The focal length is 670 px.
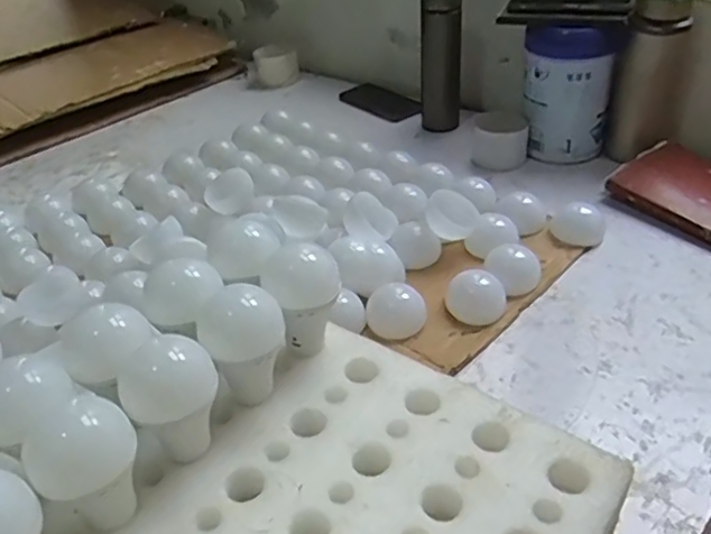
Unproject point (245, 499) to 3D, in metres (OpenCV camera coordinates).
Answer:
(-0.078, 0.164, 0.471)

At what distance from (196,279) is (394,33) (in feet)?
2.665

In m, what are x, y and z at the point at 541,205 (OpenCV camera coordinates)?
(0.243, -0.080, 0.872)

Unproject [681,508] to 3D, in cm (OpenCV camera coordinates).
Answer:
(25.9, 19.2, 53.1)

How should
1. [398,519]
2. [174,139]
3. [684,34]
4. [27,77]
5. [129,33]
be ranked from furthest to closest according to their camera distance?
[129,33], [27,77], [174,139], [684,34], [398,519]

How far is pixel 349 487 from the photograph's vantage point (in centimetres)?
47.3

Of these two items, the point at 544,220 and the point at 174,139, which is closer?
the point at 544,220

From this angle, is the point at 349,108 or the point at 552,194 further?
the point at 349,108

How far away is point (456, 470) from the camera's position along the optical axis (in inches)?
18.95

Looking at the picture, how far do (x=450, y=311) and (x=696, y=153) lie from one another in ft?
1.624

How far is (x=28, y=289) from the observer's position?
760 mm

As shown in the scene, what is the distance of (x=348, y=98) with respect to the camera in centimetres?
122.5

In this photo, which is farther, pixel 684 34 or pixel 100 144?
pixel 100 144

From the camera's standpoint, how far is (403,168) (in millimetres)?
953

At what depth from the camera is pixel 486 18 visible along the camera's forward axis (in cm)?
108.8

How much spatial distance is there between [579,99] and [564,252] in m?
0.259

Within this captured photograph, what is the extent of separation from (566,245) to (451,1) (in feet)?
1.380

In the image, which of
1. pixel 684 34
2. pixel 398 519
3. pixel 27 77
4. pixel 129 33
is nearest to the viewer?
pixel 398 519

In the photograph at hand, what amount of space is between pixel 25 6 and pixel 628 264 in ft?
4.626

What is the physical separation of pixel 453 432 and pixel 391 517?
87 millimetres

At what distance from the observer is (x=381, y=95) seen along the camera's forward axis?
121.0cm

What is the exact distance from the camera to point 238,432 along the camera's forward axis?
52.1 cm

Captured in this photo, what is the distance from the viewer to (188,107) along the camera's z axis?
1268mm
